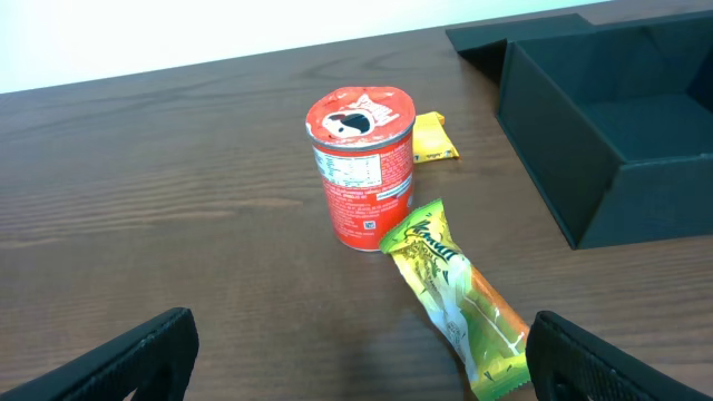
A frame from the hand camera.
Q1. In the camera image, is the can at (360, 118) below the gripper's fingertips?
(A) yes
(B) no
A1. (B) no

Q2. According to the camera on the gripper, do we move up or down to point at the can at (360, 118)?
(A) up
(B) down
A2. (A) up

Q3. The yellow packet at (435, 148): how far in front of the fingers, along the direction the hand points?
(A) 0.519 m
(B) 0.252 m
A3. (B) 0.252 m

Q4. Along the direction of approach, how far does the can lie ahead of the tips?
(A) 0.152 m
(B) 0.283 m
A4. (A) 0.152 m

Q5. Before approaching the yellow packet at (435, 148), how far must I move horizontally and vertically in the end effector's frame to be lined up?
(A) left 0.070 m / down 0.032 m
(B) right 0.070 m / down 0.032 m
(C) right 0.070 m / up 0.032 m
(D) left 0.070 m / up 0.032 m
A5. (B) right 0.070 m / down 0.032 m

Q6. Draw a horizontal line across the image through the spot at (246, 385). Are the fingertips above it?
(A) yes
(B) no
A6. (A) yes

